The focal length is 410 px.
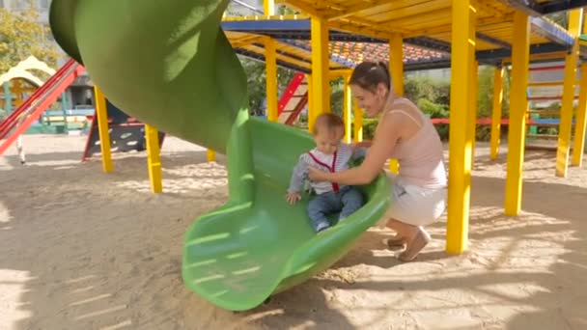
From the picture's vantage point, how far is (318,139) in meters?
2.83

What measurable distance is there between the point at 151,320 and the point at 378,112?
1862 mm

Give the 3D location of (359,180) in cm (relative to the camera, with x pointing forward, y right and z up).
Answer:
(254, 41, -10)

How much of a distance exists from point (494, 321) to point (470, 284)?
0.44 m

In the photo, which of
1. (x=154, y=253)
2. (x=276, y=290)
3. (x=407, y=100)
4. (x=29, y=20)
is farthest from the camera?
(x=29, y=20)

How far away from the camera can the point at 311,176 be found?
2732 millimetres

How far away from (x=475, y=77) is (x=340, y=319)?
615 cm

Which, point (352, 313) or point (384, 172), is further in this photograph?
point (384, 172)

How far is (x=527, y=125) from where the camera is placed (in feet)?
34.3

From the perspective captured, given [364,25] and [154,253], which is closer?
[154,253]

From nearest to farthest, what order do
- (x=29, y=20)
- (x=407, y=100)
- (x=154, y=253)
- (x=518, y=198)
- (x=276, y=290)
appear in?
(x=276, y=290)
(x=407, y=100)
(x=154, y=253)
(x=518, y=198)
(x=29, y=20)

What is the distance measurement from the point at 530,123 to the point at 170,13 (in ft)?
30.3

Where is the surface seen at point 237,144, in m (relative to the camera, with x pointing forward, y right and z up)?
(3.24, -0.45, 0.17)

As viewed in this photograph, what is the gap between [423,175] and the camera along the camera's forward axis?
270cm

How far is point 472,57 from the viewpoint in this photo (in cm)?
300

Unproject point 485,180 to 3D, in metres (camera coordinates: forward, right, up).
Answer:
(5.98, 2.83, -0.23)

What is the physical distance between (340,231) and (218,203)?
3059 millimetres

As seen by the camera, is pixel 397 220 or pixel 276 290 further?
pixel 397 220

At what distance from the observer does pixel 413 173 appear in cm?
271

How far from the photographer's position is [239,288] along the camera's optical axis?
2217 mm

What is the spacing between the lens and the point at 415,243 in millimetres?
2859

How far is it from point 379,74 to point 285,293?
1.48 m

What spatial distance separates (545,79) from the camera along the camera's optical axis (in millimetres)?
16266
